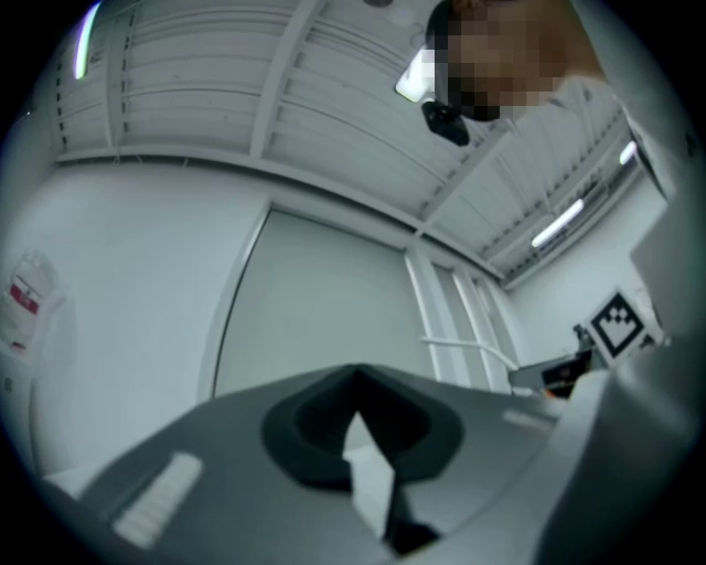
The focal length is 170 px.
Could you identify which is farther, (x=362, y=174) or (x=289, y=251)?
(x=362, y=174)

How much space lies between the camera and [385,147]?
1.267m

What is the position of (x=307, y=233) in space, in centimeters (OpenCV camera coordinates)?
(-40.3, -42.7, 136.3)

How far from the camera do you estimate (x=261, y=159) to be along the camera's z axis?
3.553 feet

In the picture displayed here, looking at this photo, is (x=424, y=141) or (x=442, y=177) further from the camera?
(x=442, y=177)

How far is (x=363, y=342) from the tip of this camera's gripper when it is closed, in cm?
100.8

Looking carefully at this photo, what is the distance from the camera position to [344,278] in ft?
4.224

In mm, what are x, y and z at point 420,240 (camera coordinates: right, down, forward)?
(831, -540, 1960)

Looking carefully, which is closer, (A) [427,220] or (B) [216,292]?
(B) [216,292]

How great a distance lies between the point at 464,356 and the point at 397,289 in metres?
1.086

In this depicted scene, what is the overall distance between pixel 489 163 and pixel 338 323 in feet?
7.582

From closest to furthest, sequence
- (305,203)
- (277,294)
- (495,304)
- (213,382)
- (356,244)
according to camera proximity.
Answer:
1. (213,382)
2. (277,294)
3. (305,203)
4. (356,244)
5. (495,304)

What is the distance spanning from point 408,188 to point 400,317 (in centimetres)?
136.8

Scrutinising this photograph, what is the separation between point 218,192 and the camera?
94.9cm

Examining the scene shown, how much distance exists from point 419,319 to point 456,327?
63.7cm

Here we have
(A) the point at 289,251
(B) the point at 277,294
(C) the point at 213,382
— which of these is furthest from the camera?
(A) the point at 289,251

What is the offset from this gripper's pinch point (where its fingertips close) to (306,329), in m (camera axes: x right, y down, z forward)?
(-0.289, 0.217, 0.820)

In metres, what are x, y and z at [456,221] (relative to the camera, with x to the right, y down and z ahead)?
(1.404, -0.855, 2.008)

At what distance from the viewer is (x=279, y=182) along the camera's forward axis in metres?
1.326

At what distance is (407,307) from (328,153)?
1582 mm

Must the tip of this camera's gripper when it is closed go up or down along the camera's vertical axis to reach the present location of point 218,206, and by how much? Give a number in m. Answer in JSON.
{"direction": "up", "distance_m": 0.574}

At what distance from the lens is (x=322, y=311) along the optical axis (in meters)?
1.043

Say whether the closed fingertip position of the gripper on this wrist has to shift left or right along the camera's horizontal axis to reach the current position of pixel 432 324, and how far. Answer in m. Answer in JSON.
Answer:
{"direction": "right", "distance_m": 0.697}

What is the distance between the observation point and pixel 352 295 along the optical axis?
48.53 inches

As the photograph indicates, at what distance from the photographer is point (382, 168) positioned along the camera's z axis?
1435 mm

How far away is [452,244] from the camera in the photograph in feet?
6.898

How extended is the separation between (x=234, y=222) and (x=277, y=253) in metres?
0.356
